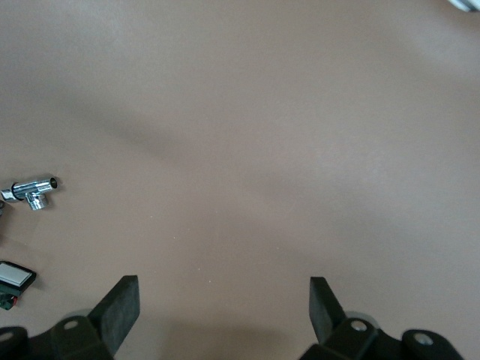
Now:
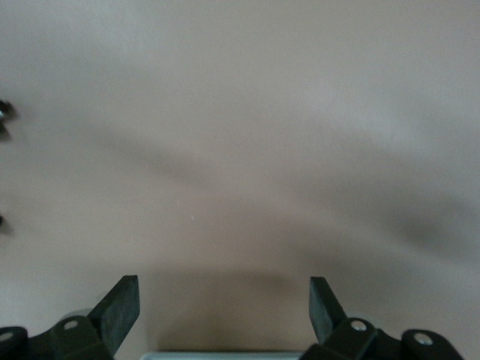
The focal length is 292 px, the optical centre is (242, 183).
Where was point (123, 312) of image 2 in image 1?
on the gripper
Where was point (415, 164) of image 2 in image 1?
[399, 247]
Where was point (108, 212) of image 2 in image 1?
[135, 273]
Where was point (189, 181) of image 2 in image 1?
[210, 252]
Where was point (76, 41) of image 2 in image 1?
[125, 133]
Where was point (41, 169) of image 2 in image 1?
[79, 234]
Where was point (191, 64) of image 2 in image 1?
[222, 158]
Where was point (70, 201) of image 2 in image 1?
[102, 262]
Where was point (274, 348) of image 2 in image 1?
out of view
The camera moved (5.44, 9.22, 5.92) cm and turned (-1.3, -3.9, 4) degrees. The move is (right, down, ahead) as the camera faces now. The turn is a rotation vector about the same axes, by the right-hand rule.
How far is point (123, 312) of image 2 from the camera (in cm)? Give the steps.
Same point in image 1: it moves with the camera, so can't triangulate
Estimated depth ≈ 13.2 cm
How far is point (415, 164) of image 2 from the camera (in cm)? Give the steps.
Same point in image 1: (399, 247)
Lens distortion: small
With the camera's turn undone = (399, 247) rotated by (1.3, 3.9, -4) degrees = (429, 230)
Disparity in y = 230 - 164 = 66 px
Pixels from centre = 230 - 183 = 47 px
Depth = (focal length * move down - pixels from centre * move ahead) / disparity = (292 * 9.22 - 47 * 5.92) / 66 = (2692.24 - 278.24) / 66 = 2414 / 66 = 36.6 cm
